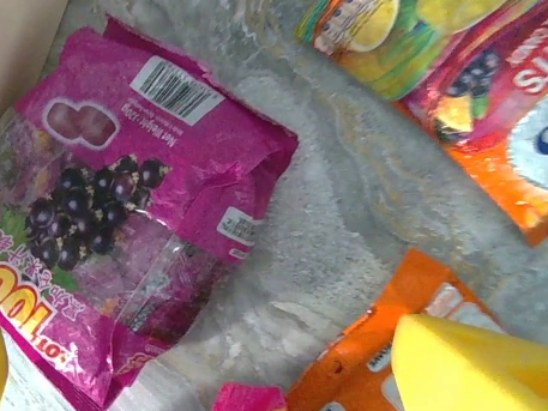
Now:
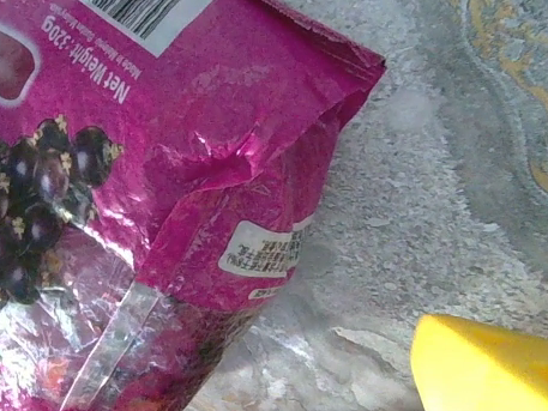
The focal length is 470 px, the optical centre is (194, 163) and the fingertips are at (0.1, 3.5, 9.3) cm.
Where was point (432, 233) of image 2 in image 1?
[326, 238]
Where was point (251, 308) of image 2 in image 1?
[229, 263]
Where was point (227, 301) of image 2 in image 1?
[219, 251]
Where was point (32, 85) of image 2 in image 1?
[114, 138]
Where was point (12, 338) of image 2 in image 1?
[91, 277]
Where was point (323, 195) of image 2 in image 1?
[267, 217]
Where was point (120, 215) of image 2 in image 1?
[167, 201]
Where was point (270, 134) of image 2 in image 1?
[247, 161]
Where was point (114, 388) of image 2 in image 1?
[148, 310]
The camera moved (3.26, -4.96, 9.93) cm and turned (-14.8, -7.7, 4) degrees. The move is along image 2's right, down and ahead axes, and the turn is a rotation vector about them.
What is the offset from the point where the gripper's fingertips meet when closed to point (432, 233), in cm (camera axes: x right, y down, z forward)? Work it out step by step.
In image 1: (326, 238)
Lens distortion: small
Corrected for the turn = (326, 238) rotated by (14.8, 7.7, -4) degrees = (397, 104)
Shift in y = 104 − 233 = -129 px
Pixels from centre = 104 − 163 = -59 px
Depth = (focal length × move down − pixels from centre × move ahead) ÷ shift = (470 × (-4.96) − (-59) × 9.93) ÷ (-129) = (-2331.2 − (-585.87)) ÷ (-129) = -1745.33 ÷ (-129) = 13.5 cm
Right of the camera = (x − centre x) × depth ÷ focal length = (432 − 194) × 13.5 ÷ 470 = 6.8 cm
Down from the camera = (y − centre y) × depth ÷ focal length = (233 − 163) × 13.5 ÷ 470 = 2.0 cm
Offset = (right, down, depth) − fingertips = (6.8, 2.0, 13.5) − (0.1, 3.5, 9.3) = (6.7, -1.5, 4.2) cm
If I closed now, would that point be between the fingertips? no
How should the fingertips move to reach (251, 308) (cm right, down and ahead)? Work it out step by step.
In image 1: (229, 263)
Lens distortion: small
Corrected for the turn = (229, 263) rotated by (14.8, 7.7, -4) degrees = (295, 136)
Shift in y = 136 − 308 = -172 px
Pixels from centre = 136 − 163 = -27 px
Depth = (focal length × move down − pixels from centre × move ahead) ÷ shift = (470 × (-4.96) − (-27) × 9.93) ÷ (-172) = (-2331.2 − (-268.11)) ÷ (-172) = -2063.09 ÷ (-172) = 12.0 cm
Right of the camera = (x − centre x) × depth ÷ focal length = (251 − 194) × 12.0 ÷ 470 = 1.5 cm
Down from the camera = (y − centre y) × depth ÷ focal length = (308 − 163) × 12.0 ÷ 470 = 3.7 cm
Offset = (right, down, depth) − fingertips = (1.5, 3.7, 12.0) − (0.1, 3.5, 9.3) = (1.4, 0.2, 2.7) cm
If I closed now, would that point be between the fingertips? no
